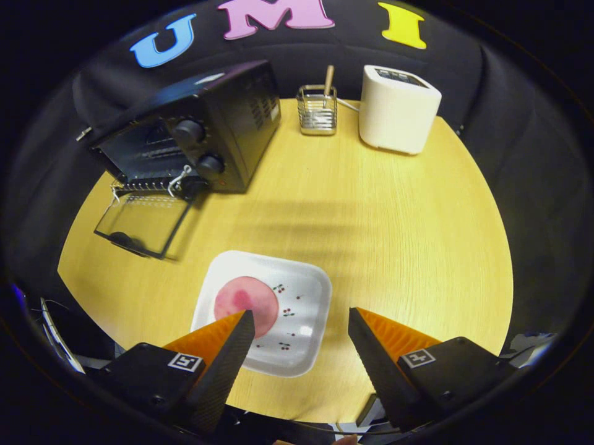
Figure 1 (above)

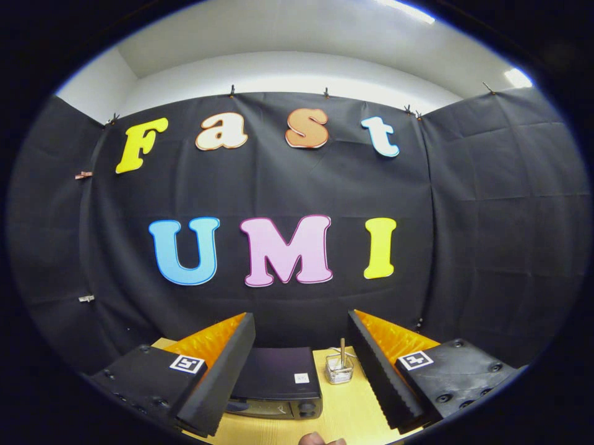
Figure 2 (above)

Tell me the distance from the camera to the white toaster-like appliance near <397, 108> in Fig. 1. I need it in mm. It's roughly 225 millimetres from the lens.
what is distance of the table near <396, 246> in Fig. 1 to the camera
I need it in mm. It's roughly 238 millimetres from the lens.
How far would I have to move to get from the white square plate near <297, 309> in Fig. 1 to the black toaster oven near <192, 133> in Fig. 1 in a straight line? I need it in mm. About 253 millimetres, straight-line.
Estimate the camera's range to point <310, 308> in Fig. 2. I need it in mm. That's 801 millimetres.
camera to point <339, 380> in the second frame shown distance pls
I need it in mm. The depth is 417 millimetres.
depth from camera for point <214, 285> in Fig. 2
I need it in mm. Point <214, 285> in Fig. 2 sits about 770 millimetres away.
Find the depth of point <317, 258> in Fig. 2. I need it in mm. The depth is 833 millimetres.
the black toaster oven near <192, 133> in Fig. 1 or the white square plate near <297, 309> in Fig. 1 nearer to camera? The black toaster oven is closer.
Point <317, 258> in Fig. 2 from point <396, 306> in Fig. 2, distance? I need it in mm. Just about 525 millimetres.
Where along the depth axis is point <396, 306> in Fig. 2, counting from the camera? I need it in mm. That's 861 millimetres.
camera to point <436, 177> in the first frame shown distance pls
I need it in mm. Roughly 289 millimetres from the viewpoint.
